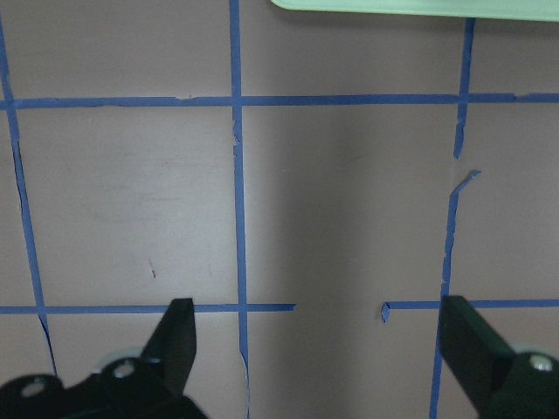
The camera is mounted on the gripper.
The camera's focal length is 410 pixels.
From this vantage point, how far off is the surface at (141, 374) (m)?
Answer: Approximately 0.098m.
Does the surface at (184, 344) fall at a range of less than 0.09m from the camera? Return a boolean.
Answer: False
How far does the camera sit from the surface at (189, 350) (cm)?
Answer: The camera is 13.5cm from the surface at (189, 350).
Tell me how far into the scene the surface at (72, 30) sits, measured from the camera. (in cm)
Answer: Somewhere near 41.4cm.
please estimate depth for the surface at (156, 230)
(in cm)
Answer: Approximately 46.2cm.
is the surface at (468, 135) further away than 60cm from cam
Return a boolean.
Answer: False
